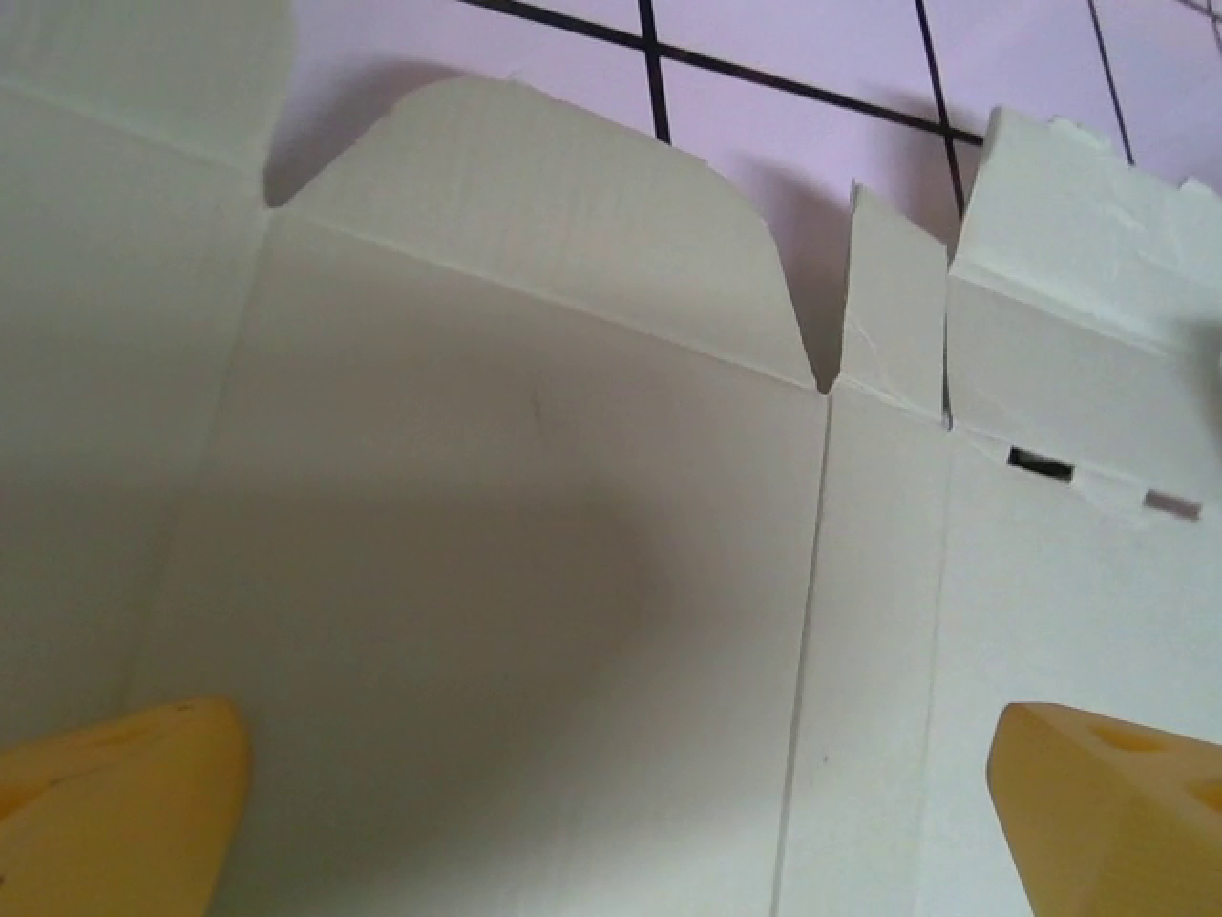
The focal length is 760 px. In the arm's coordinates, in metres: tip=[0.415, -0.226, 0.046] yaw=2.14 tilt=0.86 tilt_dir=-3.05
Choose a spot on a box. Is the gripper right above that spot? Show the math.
Box: pixel (447, 459)
Where the gripper would land: (514, 723)
Error right in the image: about -0.014 m
Error up in the image: about 0.043 m
Image right, in the arm's axes = (cos(yaw), sin(yaw)) = (cos(2.14), sin(2.14)) = (-0.539, 0.842)
Image up, in the arm's axes = (-sin(yaw), cos(yaw)) = (-0.842, -0.539)
Move = error right * image right + error up * image up = -0.014 * (-0.539, 0.842) + 0.043 * (-0.842, -0.539) = (-0.029, -0.035) m
Goal = tip + move = (0.415, -0.226) + (-0.029, -0.035) = (0.386, -0.261) m
Length of the move = sqrt((-0.029)^2 + (-0.035)^2) = 0.045 m
Lined up (within 0.02 m)? 0.045 >= 0.02, so no
